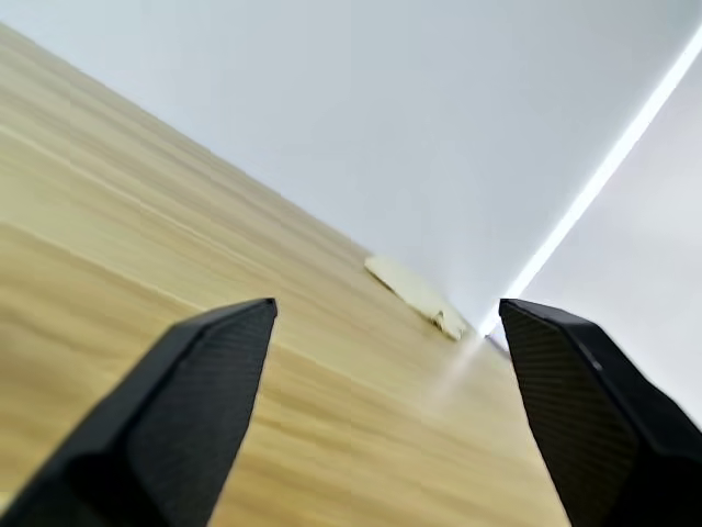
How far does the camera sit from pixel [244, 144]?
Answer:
It's about 594 millimeters away.
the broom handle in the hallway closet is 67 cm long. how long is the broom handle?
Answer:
the broom handle is 67 cm long.
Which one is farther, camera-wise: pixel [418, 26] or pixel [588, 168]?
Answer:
My answer is pixel [588, 168].
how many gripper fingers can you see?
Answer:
two fingers
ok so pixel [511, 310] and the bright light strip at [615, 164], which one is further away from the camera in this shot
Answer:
The bright light strip at [615, 164] is deeper.
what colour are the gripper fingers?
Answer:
the gripper fingers are black.
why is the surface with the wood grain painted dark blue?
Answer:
it isn't blue, it's a light tan wood colour
